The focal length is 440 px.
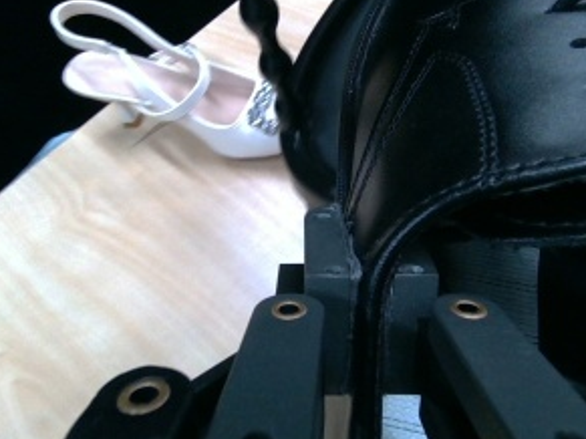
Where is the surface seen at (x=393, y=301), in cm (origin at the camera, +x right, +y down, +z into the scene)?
(1.9, 1.5, 7.9)

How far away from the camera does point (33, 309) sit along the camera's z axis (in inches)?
13.54

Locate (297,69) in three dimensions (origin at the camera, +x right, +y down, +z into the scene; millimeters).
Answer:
(2, -78, 226)

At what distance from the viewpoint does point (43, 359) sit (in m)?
0.319

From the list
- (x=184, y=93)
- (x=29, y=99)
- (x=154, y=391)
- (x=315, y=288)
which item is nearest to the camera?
(x=154, y=391)

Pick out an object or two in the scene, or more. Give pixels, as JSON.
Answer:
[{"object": "black shoe", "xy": [536, 127]}, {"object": "braided cord", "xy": [268, 37]}]

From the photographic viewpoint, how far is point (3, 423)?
0.990 feet

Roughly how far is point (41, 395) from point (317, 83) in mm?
276

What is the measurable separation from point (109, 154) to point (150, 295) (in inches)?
6.28

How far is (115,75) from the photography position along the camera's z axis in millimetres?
371

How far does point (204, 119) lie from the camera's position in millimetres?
350

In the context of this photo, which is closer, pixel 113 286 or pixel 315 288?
pixel 315 288

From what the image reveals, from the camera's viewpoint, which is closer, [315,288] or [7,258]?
[315,288]

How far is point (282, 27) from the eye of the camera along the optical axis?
0.457m

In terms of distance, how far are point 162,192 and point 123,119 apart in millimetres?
104

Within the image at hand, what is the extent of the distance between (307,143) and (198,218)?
0.153 meters

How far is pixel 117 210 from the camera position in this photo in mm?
377

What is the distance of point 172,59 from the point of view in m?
0.369
